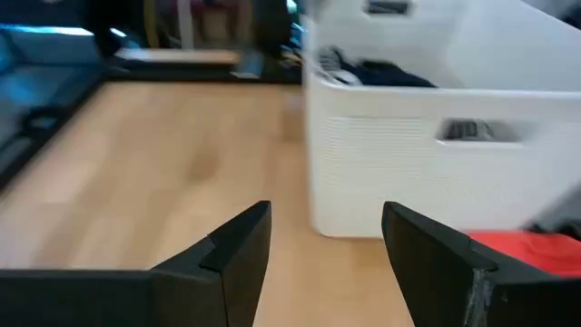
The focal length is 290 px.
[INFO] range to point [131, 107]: 57.7 cm.
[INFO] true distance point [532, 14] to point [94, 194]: 64.7 cm.
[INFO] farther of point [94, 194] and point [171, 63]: Point [171, 63].
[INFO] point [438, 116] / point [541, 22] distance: 29.0 cm.
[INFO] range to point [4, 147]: 45.9 cm.
